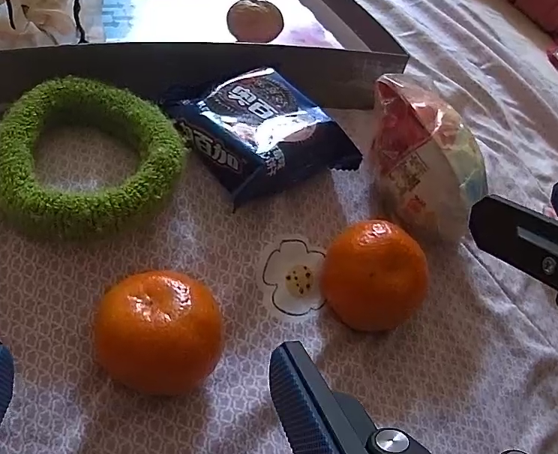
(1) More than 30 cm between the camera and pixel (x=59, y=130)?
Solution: No
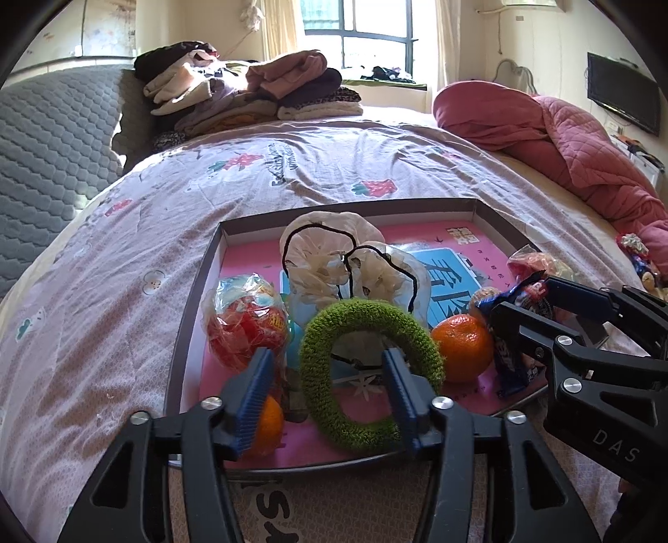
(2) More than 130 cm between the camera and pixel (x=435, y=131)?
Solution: No
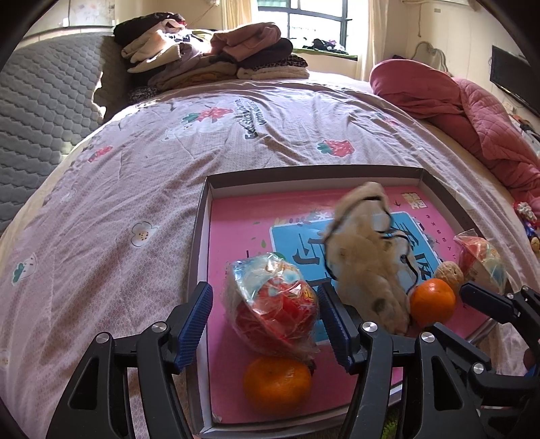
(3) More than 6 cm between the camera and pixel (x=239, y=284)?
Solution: Yes
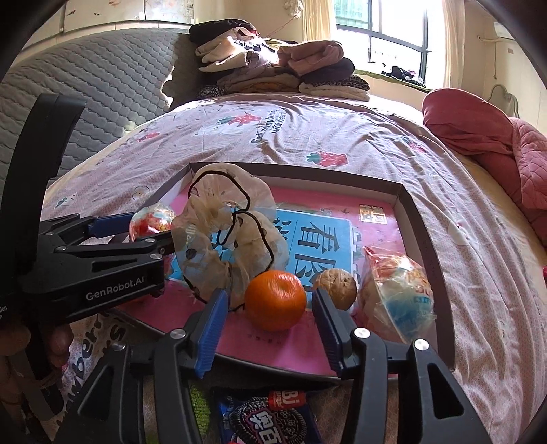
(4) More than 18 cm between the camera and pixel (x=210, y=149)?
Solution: Yes
